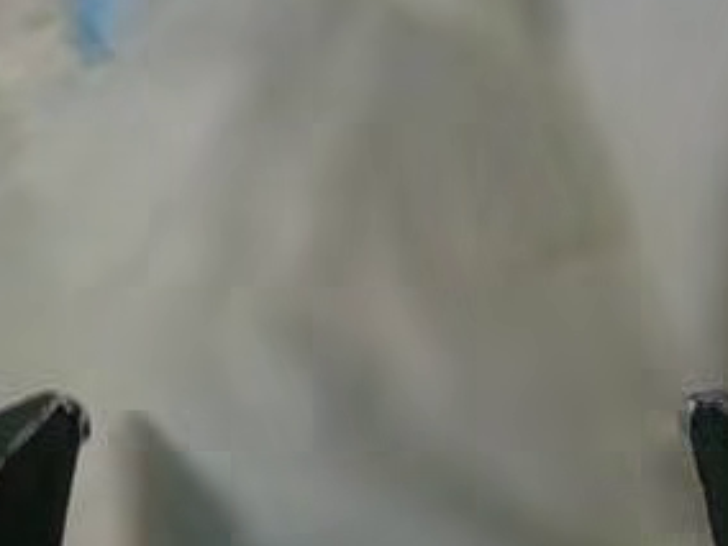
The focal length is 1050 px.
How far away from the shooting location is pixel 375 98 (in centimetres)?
14.8

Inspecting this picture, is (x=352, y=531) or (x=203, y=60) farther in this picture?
(x=203, y=60)

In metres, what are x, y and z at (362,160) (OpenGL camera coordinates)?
(0.000, 0.016, -0.143)

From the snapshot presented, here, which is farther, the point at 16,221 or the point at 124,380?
the point at 16,221

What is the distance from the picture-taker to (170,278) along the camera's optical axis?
0.483 feet

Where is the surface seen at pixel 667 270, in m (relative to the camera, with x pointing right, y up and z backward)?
(0.038, 0.000, -0.131)

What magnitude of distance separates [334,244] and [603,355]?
0.04 m

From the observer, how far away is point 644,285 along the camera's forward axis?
0.13 m

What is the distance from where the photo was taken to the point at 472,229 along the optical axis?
0.454 feet

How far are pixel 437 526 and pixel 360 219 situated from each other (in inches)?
1.66

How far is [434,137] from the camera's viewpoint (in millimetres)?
145

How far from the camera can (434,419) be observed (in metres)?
0.12

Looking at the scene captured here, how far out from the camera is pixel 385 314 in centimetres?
13.2

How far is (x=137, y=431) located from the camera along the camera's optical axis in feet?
0.45

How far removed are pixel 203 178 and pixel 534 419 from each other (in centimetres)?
5.9

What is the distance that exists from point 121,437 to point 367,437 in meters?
0.04

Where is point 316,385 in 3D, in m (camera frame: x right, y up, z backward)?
(-0.006, -0.014, -0.128)

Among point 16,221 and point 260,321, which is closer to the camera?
point 260,321

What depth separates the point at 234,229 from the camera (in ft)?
0.47

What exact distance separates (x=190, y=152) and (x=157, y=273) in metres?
0.02
